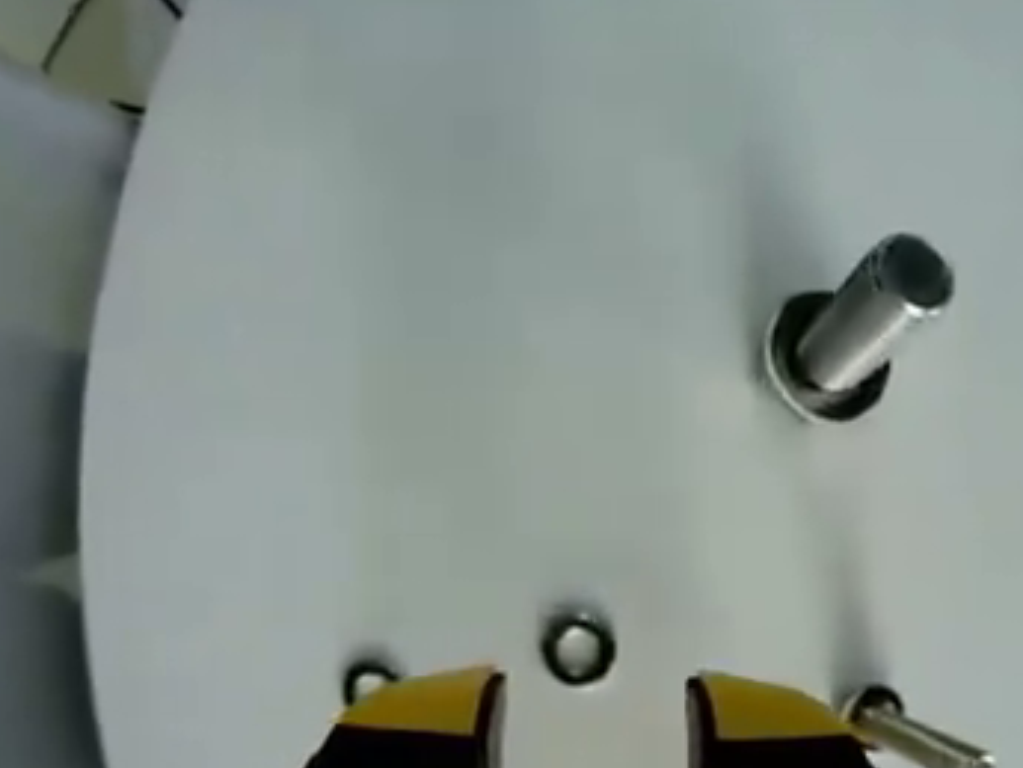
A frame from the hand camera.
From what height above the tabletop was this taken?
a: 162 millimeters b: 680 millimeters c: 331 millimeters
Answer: a: 162 millimeters
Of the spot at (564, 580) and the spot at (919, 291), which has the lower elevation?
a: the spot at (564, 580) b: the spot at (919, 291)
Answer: a: the spot at (564, 580)
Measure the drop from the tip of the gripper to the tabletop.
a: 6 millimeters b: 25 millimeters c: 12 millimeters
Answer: b: 25 millimeters
